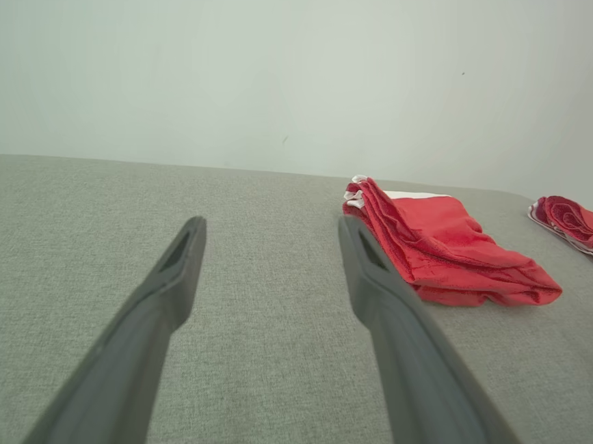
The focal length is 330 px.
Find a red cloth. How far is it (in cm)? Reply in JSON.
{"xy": [461, 272], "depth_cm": 26.0}
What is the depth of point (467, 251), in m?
0.27
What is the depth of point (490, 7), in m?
0.66
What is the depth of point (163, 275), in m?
0.08
